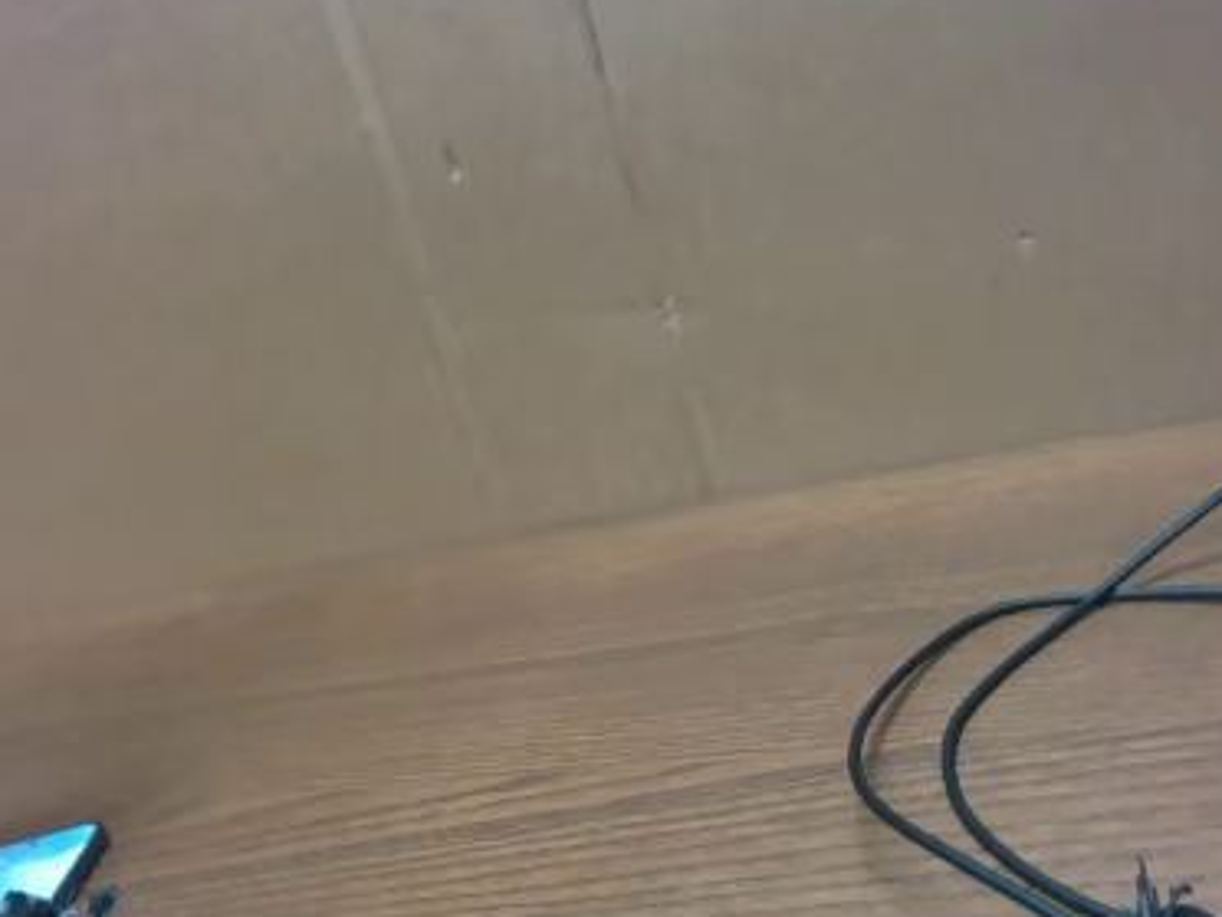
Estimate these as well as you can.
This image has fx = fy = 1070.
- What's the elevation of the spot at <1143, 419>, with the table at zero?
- 0 mm.
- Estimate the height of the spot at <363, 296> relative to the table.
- 167 mm.
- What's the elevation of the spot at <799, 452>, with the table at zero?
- 18 mm.
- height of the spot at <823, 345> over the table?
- 77 mm.
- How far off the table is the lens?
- 253 mm.
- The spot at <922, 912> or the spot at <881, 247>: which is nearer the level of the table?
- The spot at <922, 912>.
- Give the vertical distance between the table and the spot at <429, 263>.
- 175 mm.
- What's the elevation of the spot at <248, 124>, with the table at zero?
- 275 mm.
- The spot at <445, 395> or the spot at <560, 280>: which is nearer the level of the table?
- The spot at <445, 395>.
